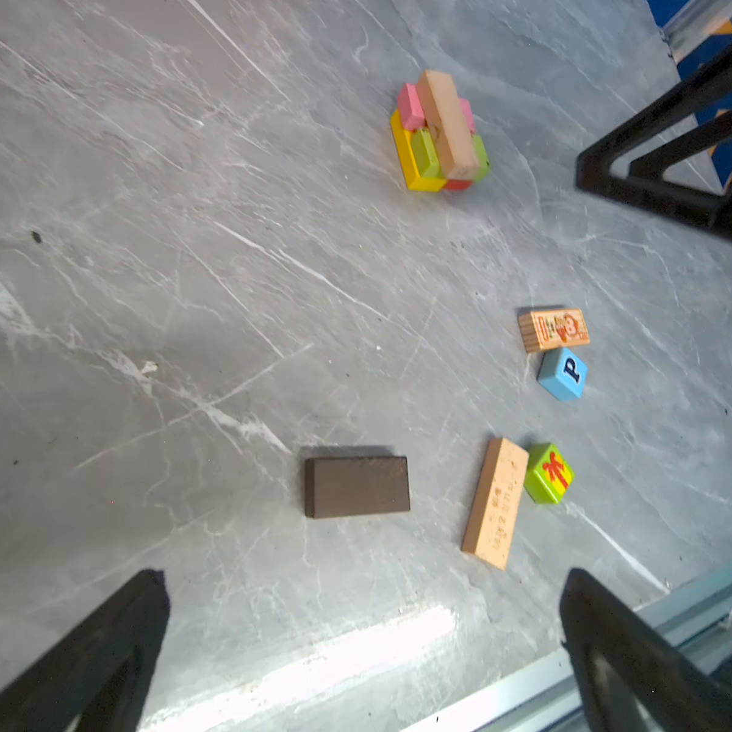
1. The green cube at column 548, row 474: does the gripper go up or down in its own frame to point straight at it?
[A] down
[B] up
[A] down
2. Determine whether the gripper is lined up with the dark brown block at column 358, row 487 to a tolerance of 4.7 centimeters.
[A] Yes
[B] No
[B] No
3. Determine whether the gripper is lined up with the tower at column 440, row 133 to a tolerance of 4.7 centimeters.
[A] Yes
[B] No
[B] No
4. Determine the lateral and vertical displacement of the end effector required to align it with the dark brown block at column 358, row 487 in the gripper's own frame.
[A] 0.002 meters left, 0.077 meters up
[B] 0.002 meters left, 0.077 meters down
[B] 0.002 meters left, 0.077 meters down
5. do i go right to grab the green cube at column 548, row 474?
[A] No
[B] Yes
[B] Yes
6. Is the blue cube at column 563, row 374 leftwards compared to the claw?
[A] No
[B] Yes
[A] No
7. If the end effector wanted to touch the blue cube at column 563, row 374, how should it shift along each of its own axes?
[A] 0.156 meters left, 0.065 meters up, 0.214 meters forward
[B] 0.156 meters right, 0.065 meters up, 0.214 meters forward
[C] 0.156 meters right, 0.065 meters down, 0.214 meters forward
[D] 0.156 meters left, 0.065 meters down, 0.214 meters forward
[C] 0.156 meters right, 0.065 meters down, 0.214 meters forward
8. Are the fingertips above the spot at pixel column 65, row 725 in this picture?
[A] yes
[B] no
[A] yes
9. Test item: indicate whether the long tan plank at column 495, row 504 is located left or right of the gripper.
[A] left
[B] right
[B] right
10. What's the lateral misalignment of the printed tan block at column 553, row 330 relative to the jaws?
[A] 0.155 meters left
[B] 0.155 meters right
[B] 0.155 meters right
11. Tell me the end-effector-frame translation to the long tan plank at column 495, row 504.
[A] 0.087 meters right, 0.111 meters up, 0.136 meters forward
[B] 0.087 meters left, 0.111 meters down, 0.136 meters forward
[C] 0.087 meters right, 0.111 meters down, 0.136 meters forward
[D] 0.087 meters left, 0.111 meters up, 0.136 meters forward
[C] 0.087 meters right, 0.111 meters down, 0.136 meters forward
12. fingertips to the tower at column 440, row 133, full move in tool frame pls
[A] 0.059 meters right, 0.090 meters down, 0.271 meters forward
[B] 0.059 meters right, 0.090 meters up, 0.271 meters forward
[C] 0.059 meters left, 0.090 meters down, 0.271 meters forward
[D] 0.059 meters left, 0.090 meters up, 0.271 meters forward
[B] 0.059 meters right, 0.090 meters up, 0.271 meters forward
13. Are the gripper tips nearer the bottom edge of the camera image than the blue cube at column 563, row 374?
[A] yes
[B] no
[A] yes
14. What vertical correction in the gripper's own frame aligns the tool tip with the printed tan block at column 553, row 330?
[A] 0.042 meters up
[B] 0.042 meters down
[B] 0.042 meters down
